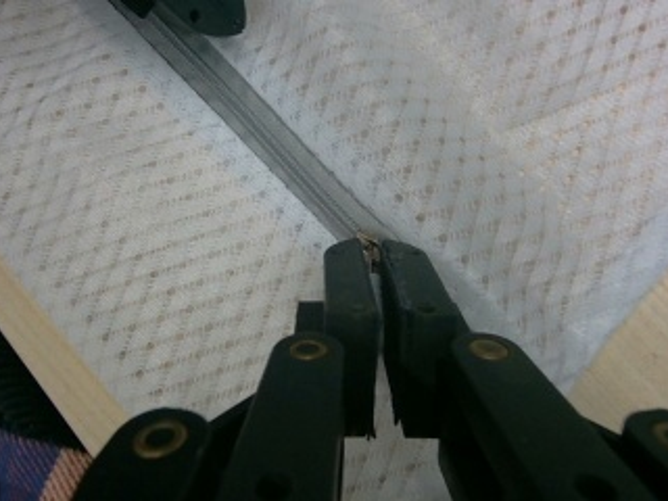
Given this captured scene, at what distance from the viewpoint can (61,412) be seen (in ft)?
0.415

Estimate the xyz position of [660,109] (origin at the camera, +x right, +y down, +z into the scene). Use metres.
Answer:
(0.082, -0.036, 0.114)

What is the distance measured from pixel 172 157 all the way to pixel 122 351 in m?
0.055

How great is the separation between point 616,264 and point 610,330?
0.055ft

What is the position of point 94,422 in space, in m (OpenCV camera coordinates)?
(-0.066, 0.048, 0.125)

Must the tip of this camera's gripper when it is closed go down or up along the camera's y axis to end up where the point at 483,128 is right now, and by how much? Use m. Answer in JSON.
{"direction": "up", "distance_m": 0.038}

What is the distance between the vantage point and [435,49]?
12.0 centimetres

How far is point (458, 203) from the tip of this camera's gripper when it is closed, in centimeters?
3.1

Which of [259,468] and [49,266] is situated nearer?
[259,468]

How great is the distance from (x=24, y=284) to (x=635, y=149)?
0.168m

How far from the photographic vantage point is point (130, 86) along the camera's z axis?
0.128 m

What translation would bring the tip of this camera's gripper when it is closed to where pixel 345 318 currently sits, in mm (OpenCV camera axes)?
(-6, 4, -41)

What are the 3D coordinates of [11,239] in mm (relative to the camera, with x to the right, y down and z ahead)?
(-92, -3, 128)

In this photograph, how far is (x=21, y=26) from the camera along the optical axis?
0.430 feet

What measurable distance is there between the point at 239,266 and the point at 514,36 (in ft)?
0.309

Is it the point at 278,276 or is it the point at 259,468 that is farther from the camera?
the point at 278,276

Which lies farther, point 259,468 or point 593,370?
point 593,370

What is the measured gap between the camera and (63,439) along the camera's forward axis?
0.427 ft

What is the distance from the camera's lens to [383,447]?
11.5 cm

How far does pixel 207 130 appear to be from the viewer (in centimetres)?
12.6

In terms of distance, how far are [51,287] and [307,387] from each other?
0.100m

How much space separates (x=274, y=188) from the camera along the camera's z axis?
4.84 inches

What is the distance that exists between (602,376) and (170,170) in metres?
0.126

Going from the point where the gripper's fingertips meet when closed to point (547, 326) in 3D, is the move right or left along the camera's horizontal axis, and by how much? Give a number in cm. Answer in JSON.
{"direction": "right", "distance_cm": 4.6}

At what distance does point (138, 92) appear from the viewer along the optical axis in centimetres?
12.8
